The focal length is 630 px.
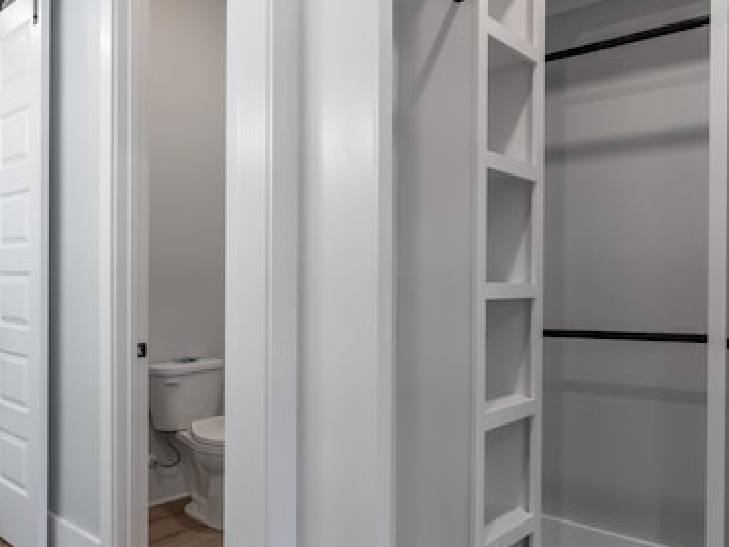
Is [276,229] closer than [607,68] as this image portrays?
Yes

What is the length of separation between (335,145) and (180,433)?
194 cm

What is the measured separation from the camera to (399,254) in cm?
184

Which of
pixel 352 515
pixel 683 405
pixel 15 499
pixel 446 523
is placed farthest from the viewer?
pixel 15 499

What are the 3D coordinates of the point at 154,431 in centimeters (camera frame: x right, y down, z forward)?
(-104, 79, 313)

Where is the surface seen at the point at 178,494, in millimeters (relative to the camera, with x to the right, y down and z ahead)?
(-946, 1135, 3205)

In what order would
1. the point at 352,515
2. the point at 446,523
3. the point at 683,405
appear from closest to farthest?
the point at 352,515, the point at 446,523, the point at 683,405

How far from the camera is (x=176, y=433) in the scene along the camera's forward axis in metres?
2.95

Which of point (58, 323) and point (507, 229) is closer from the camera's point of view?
point (507, 229)

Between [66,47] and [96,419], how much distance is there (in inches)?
54.9

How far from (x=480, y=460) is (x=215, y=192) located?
229 cm

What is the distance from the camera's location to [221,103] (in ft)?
11.4

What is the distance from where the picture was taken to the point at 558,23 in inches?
93.5

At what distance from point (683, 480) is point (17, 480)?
2.56m

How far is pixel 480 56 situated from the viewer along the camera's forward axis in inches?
65.7

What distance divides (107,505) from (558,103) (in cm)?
221

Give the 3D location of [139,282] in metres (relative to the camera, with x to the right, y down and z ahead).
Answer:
(-0.78, 0.03, 2.21)

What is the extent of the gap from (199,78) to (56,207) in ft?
4.00

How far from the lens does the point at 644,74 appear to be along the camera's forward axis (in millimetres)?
2221

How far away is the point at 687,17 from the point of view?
2.12 m

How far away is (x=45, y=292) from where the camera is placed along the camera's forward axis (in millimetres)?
2421

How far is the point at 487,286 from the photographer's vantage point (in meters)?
1.69

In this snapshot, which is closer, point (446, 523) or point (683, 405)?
point (446, 523)
